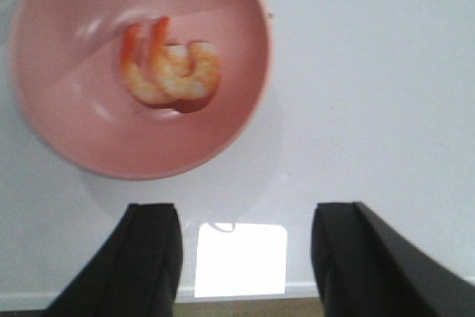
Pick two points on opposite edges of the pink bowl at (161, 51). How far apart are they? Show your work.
Real size ≈ 13.7 cm
Edges: (9, 46), (270, 56)
Size in pixels = √((270 − 9)² + (56 − 46)²) = 261 px
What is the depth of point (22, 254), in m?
0.268
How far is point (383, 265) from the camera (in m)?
0.085
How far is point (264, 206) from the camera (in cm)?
29.3
